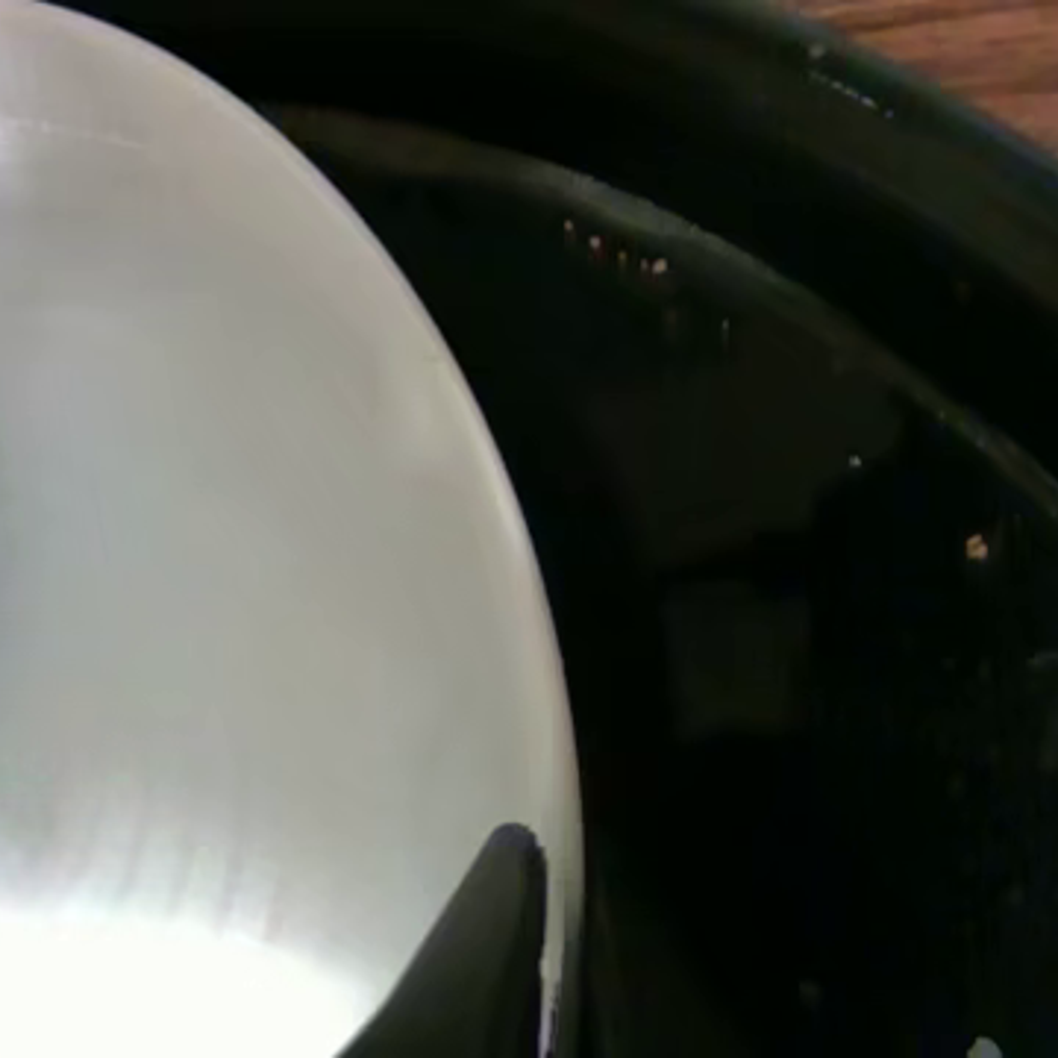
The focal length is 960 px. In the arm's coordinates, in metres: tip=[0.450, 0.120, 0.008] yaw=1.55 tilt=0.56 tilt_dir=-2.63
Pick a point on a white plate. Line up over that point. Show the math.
White plate: at (45, 377)
Where the gripper would land: (582, 849)
Error right in the picture ≈ -0.076 m
Error up in the picture ≈ 0.056 m
Picture right, in the arm's axes = (cos(yaw), sin(yaw)) = (cos(1.55), sin(1.55)) = (0.021, 1.000)
Picture up, in the arm's axes = (-sin(yaw), cos(yaw)) = (-1.000, 0.021)
Move = error right * picture right + error up * picture up = -0.076 * (0.021, 1.000) + 0.056 * (-1.000, 0.021) = (-0.058, -0.075) m
Target = tip + move = (0.450, 0.120) + (-0.058, -0.075) = (0.392, 0.045) m
Length of the move = sqrt((-0.058)^2 + (-0.075)^2) = 0.095 m
Lined up already (within 0.02 m)? 0.095 >= 0.02, so no
